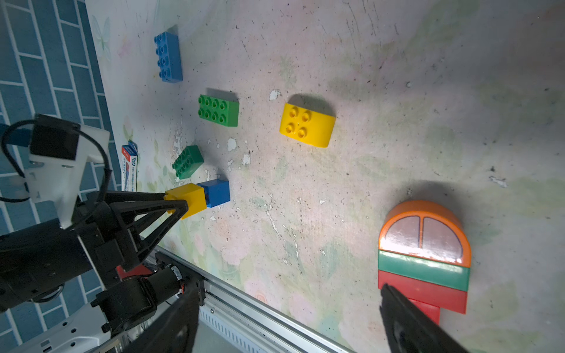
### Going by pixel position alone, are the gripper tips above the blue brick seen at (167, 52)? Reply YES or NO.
NO

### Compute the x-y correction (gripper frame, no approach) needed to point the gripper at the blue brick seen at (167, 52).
left: 19.4 centimeters, up: 12.0 centimeters

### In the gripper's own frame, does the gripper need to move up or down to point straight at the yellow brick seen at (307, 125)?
up

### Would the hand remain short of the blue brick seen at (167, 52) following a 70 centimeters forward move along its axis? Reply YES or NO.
NO

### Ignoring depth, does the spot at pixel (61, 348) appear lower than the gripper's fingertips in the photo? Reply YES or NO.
YES

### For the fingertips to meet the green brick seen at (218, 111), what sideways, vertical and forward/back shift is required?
left: 9.6 centimeters, up: 4.7 centimeters, forward: 23.1 centimeters

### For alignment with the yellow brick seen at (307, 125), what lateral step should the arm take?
right: 2.2 centimeters

